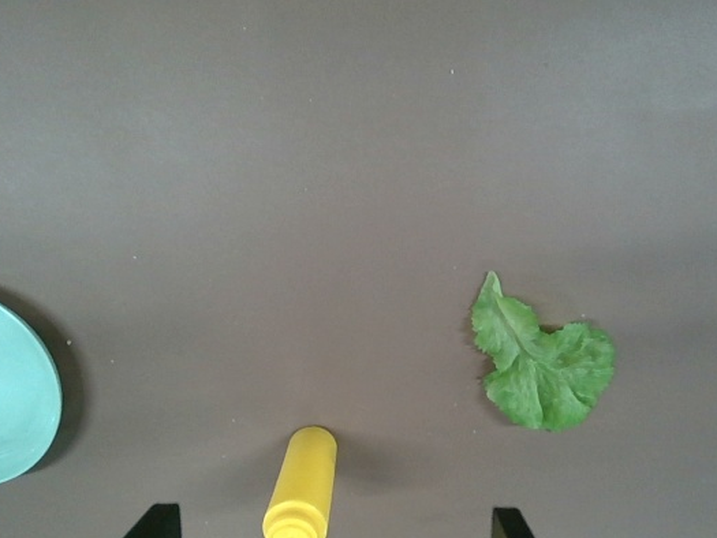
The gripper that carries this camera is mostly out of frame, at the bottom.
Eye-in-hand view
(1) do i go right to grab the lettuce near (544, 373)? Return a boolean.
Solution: true
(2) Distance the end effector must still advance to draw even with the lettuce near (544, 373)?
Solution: roughly 12.8 inches
